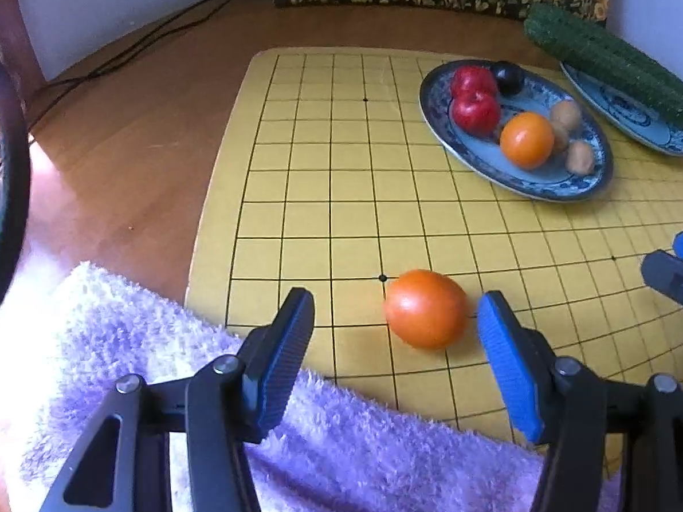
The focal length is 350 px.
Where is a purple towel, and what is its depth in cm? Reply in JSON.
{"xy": [350, 444], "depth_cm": 10.4}
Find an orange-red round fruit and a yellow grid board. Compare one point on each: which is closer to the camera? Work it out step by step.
Orange-red round fruit: pixel (425, 308), depth ≈ 12.6 cm
Yellow grid board: pixel (350, 187), depth ≈ 18.8 cm
Compare the depths: 12.6 < 18.8
Answer: orange-red round fruit
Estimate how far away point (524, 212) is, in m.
0.194
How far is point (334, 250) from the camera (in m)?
0.164
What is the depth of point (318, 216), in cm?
17.4
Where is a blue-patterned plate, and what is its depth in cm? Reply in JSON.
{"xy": [523, 187], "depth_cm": 19.4}
